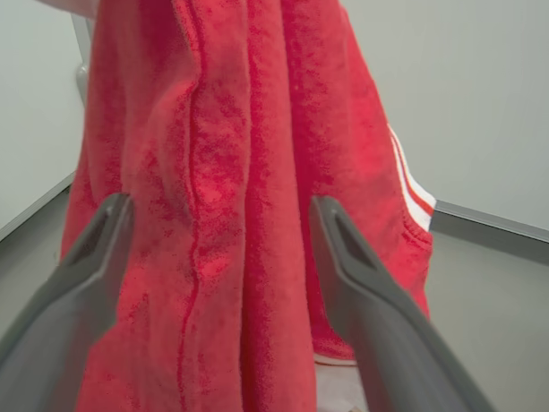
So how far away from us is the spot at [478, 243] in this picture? Close to 29.5 in.
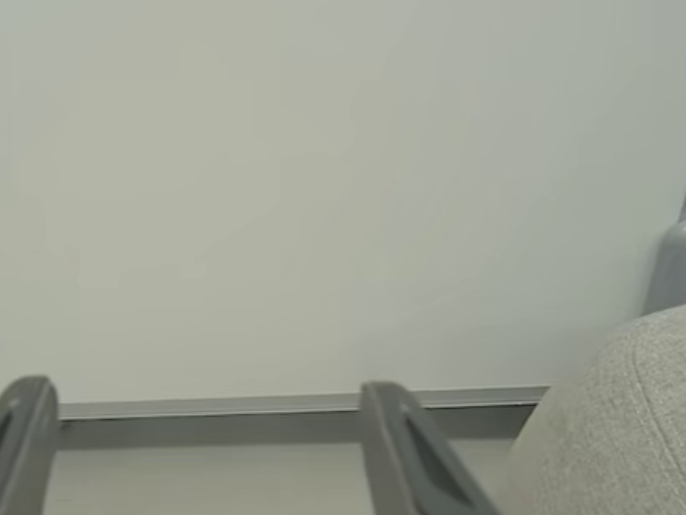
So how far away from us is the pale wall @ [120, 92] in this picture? Close to 21.1 in.
